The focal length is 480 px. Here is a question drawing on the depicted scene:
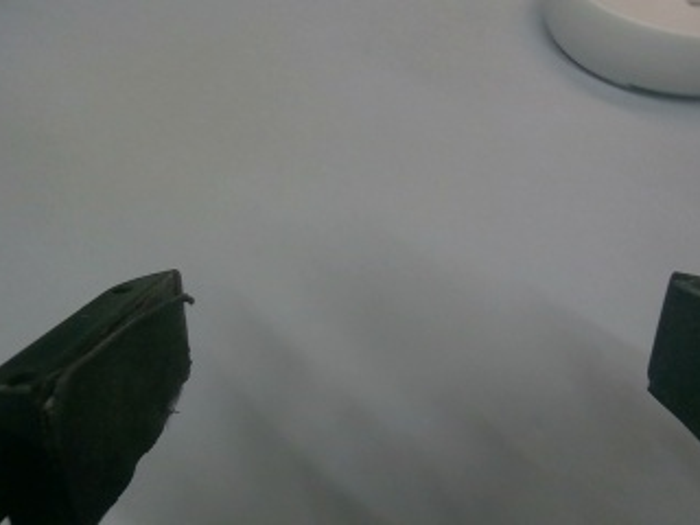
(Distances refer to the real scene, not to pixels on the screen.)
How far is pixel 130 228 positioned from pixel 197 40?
0.410ft

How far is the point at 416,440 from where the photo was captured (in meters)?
0.124

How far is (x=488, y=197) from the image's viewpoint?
6.78 inches

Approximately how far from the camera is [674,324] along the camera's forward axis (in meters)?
0.080

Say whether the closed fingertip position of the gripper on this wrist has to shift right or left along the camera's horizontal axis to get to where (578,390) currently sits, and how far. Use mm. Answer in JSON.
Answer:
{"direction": "right", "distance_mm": 50}

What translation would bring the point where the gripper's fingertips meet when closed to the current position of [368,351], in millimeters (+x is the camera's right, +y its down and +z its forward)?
(-8, 20, 28)

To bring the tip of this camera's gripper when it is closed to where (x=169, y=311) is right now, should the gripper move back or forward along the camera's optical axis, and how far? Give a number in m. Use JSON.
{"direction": "back", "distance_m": 0.030}

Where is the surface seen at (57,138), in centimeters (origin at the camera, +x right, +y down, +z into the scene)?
(-12.5, -5.3, 20.7)

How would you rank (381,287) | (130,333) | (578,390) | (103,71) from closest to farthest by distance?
(130,333) < (578,390) < (381,287) < (103,71)

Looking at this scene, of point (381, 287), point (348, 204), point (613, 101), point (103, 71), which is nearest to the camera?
point (381, 287)

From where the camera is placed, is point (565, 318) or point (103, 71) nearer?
point (565, 318)

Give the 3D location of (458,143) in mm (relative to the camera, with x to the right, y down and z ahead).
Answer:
(44, -48, 190)

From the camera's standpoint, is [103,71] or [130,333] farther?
[103,71]

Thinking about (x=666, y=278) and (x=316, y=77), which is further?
(x=316, y=77)

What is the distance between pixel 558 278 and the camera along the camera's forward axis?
0.150 metres

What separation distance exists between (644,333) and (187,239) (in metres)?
0.151

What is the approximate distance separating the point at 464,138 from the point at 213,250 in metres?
0.107

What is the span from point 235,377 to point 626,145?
0.170m

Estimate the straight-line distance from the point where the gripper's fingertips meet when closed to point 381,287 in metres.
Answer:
0.041

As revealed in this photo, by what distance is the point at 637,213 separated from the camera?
0.163 meters

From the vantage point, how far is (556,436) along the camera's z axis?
122 millimetres

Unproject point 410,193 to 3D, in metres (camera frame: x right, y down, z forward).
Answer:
(0.023, -0.026, 0.176)

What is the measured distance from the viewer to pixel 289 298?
0.502 ft

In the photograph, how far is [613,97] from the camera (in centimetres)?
20.1

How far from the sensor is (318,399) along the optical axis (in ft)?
0.436

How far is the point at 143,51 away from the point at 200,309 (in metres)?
0.163

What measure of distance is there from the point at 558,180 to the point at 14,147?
0.223 metres
